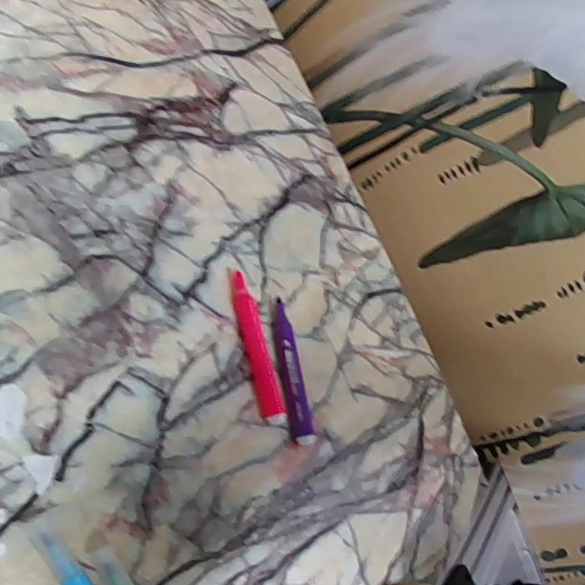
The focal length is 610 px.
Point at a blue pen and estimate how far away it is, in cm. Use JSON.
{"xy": [67, 570], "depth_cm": 26.8}
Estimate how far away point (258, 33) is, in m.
0.650
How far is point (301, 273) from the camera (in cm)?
55.0
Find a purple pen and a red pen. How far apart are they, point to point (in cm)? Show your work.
Purple pen: at (283, 333), depth ≈ 48.3 cm
Red pen: at (272, 403), depth ≈ 44.1 cm
Gap in the image plane ≈ 5.1 cm
Depth gap = 48.3 − 44.1 = 4.2 cm
Total distance = √(gap in the image plane² + depth gap²) = √(5.1² + 4.2²) = 6.6 cm
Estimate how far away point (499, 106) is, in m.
0.673
